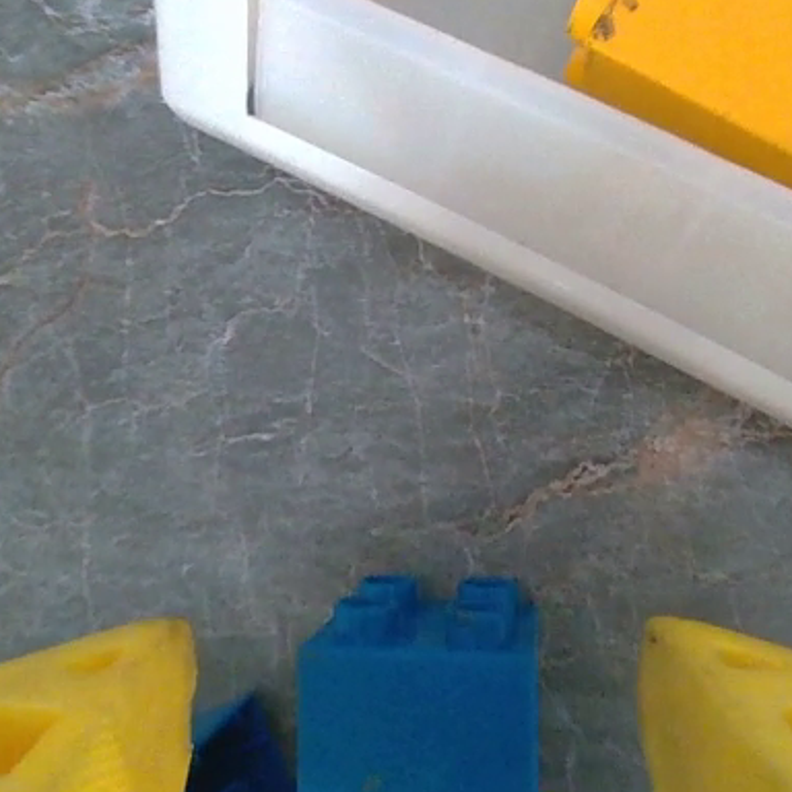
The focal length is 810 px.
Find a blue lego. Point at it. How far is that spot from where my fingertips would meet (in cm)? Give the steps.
Where the fingertips would meet: at (417, 657), depth ≈ 9.3 cm
Blue lego: at (417, 691), depth ≈ 10.5 cm
Forward = object depth - fingertip depth = 10.5 - 9.3 = 1.2 cm
Right of the fingertips ≈ 0.0 cm
Down from the fingertips ≈ 0.9 cm
Straight-line distance = √(forward² + right² + down²) = √(1.2² + 0.0² + 0.9²) = 1.5 cm
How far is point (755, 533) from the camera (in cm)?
12.9
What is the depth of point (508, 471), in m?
0.136
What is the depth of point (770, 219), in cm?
9.0
